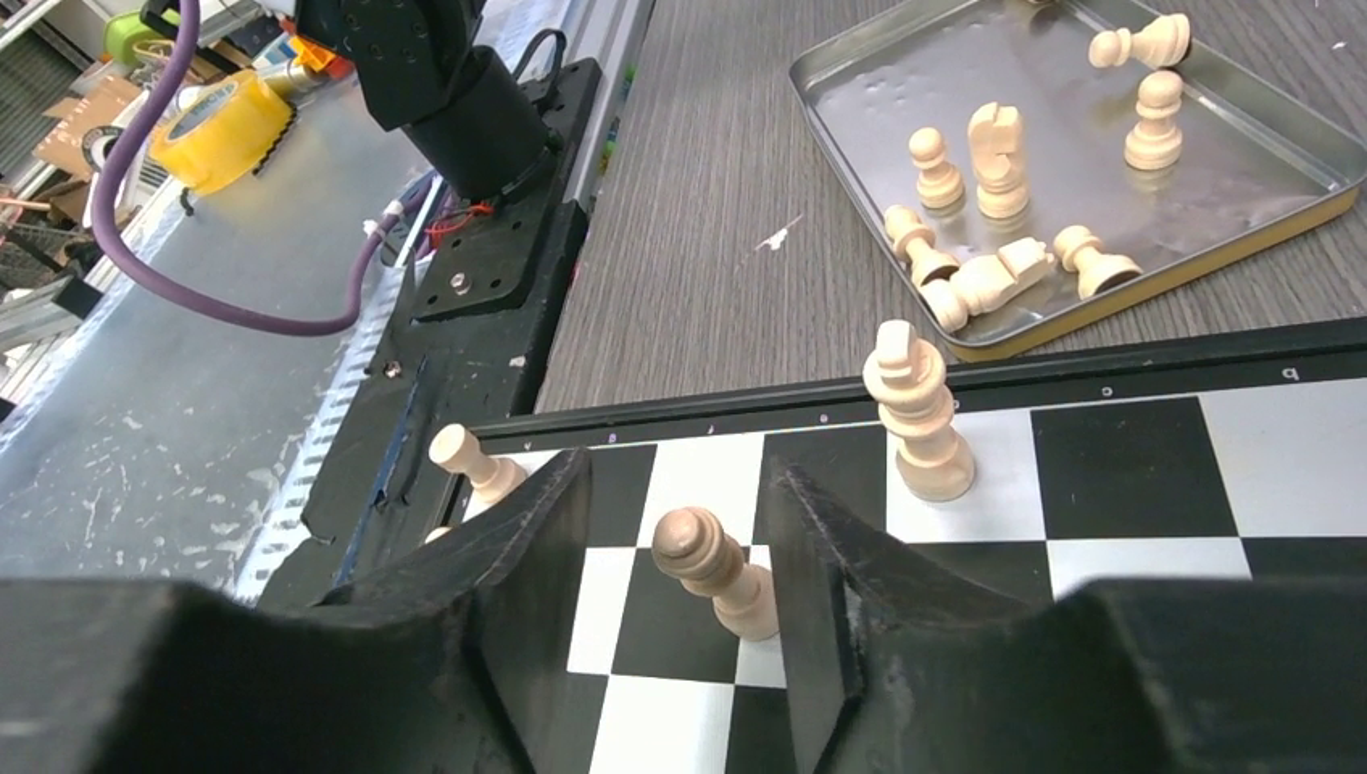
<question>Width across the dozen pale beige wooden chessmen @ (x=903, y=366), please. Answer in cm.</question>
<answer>1.5 centimetres.</answer>
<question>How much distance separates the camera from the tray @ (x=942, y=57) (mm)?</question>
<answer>303 millimetres.</answer>
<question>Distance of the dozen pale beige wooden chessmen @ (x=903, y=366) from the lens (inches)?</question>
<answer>5.4 inches.</answer>
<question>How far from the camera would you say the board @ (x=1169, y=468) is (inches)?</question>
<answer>6.1 inches.</answer>
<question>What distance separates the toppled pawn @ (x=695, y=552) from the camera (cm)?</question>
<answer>14.1 centimetres.</answer>
